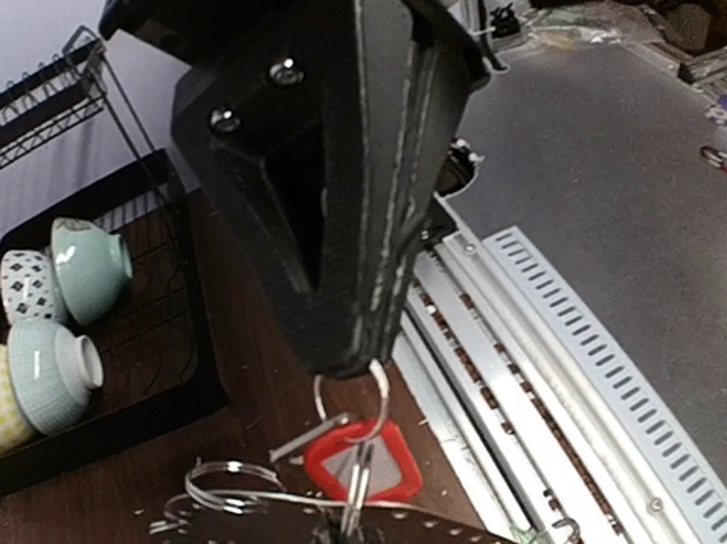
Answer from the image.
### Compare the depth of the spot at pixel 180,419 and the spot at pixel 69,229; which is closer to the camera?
the spot at pixel 180,419

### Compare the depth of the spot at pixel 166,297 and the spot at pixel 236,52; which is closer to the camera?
the spot at pixel 236,52

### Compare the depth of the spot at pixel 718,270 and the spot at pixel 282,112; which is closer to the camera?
the spot at pixel 282,112

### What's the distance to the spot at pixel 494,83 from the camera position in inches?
25.6 inches

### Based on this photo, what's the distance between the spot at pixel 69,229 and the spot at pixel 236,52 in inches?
17.0 inches

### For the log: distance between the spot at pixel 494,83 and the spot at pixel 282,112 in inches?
24.2 inches

